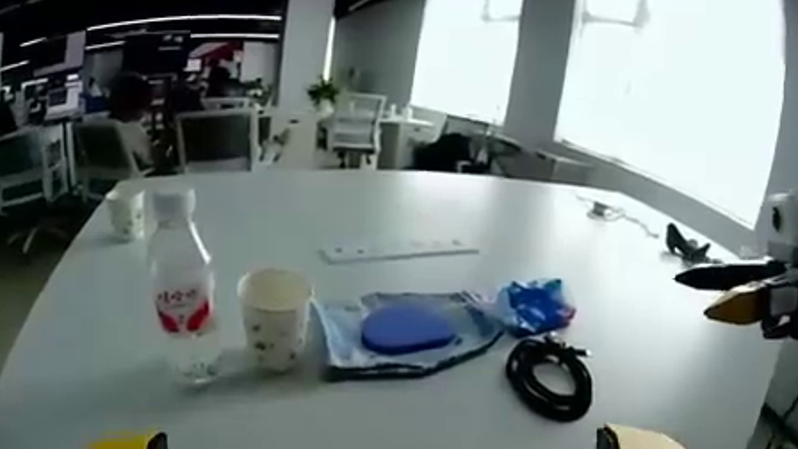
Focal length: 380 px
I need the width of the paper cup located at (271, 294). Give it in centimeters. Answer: Approximately 5.4 cm.
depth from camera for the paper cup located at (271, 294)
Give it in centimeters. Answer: 35.4 cm or so.
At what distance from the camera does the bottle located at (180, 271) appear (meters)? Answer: About 0.259 m.
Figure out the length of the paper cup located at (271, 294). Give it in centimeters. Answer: It's 9.6 cm long.
